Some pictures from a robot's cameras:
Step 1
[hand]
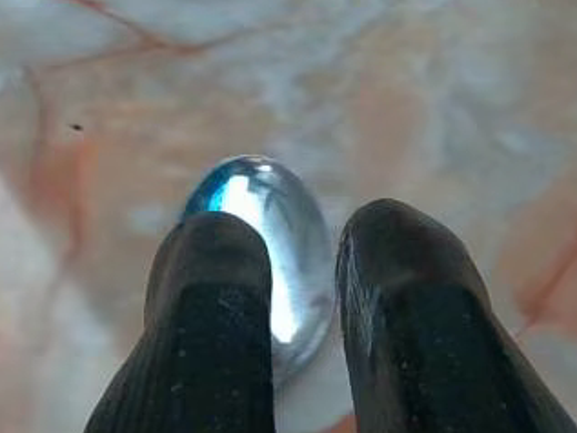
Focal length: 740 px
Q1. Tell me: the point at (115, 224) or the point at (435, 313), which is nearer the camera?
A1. The point at (435, 313)

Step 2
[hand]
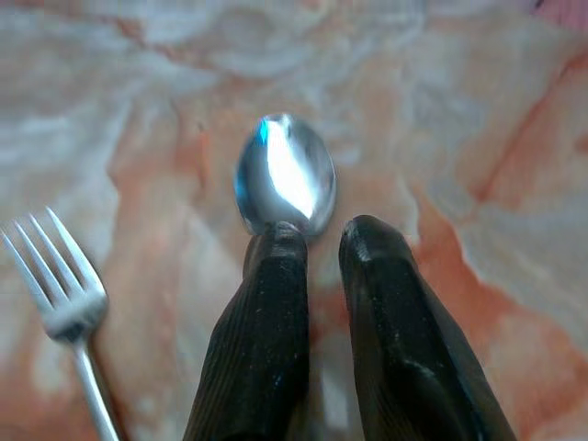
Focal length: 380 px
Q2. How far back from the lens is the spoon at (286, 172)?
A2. 15 centimeters

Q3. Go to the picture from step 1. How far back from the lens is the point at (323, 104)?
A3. 23 centimeters

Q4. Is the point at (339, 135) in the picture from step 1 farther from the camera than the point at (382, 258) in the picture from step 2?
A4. Yes

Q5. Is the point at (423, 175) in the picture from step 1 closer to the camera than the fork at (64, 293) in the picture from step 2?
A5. No

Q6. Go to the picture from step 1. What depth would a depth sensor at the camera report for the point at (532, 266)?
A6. 20 centimeters

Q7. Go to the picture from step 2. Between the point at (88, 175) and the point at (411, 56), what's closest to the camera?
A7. The point at (88, 175)

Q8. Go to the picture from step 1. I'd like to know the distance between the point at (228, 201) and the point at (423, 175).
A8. 6 centimeters

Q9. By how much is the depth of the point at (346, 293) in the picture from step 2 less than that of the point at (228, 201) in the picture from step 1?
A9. 9 centimeters

